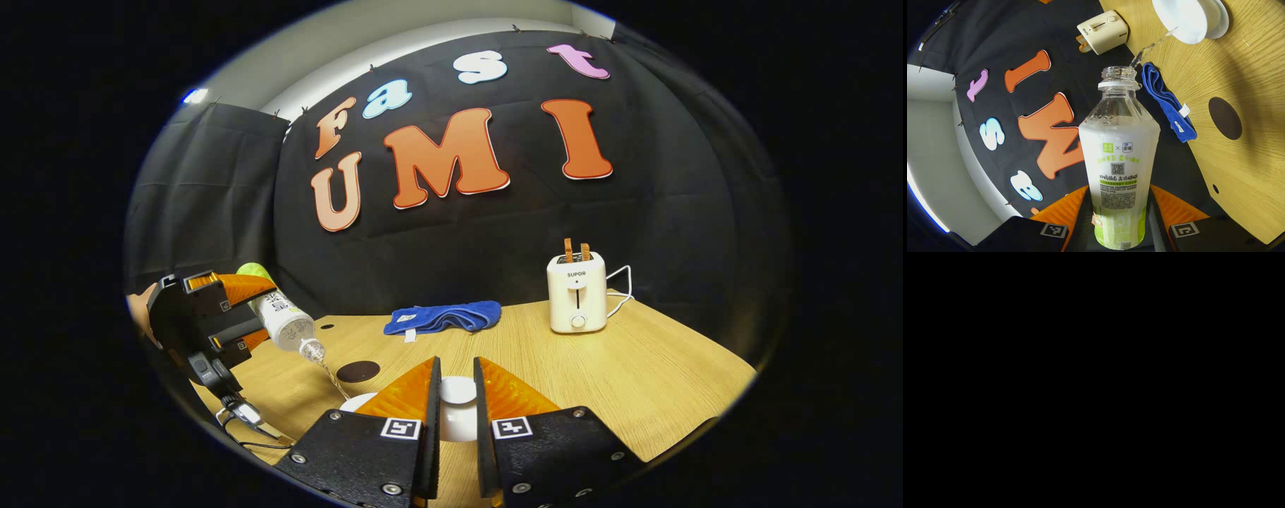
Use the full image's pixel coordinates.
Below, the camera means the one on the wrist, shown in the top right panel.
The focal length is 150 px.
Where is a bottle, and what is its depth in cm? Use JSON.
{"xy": [1118, 158], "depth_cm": 8.6}
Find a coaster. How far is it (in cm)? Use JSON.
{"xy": [1225, 117], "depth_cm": 21.5}
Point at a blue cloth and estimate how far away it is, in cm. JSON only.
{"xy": [1167, 102], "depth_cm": 42.7}
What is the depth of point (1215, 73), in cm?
17.5
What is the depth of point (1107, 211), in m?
0.098
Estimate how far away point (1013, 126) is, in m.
0.638
